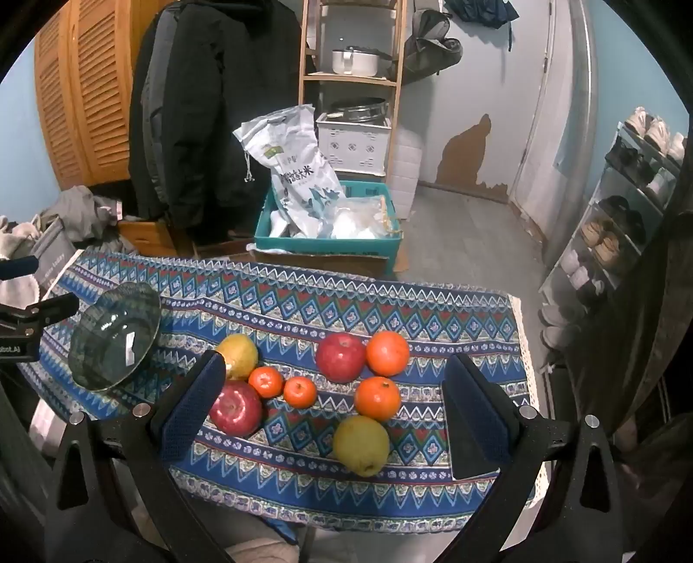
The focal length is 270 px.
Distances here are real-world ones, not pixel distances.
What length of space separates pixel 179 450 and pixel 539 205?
74.47 inches

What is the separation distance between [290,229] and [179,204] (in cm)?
33.3

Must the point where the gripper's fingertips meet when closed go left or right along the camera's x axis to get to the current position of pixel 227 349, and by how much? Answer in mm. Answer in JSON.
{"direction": "left", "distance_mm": 146}

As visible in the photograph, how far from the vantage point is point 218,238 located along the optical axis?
0.982 meters

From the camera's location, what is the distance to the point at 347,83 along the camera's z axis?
832 mm

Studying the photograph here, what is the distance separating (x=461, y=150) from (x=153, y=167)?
1.617 m

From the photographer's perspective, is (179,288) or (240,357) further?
(179,288)

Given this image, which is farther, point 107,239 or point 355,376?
point 107,239

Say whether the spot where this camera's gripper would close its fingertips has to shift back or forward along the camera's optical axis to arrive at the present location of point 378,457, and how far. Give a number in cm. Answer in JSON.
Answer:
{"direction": "forward", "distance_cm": 11.6}

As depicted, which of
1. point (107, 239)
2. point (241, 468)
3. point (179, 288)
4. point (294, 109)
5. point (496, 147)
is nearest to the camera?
point (241, 468)

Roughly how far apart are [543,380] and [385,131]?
3.342ft

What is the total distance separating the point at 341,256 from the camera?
0.637 m

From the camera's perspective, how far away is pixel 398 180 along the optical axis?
1140 millimetres

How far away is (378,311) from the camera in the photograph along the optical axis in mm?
448

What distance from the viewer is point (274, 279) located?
47.6cm

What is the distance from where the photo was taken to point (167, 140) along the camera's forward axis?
0.513 metres

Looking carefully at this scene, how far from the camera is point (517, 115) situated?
1.119 m

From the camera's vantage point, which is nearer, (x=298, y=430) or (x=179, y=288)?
(x=298, y=430)

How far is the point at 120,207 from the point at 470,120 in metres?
1.911

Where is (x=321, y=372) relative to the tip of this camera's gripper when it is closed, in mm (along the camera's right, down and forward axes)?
(-21, 91, 229)

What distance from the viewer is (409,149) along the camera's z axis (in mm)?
1020

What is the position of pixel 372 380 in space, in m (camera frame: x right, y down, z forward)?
(0.049, 0.131, 0.332)

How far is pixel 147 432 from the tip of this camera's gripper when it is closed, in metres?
0.094

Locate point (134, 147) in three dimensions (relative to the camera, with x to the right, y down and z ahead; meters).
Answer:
(-0.609, -0.405, 0.563)

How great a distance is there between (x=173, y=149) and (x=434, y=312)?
2.301 ft

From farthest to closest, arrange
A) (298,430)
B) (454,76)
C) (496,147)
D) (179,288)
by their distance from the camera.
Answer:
(496,147), (454,76), (179,288), (298,430)

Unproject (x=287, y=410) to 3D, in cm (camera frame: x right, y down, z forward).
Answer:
(-6.7, 18.1, 33.8)
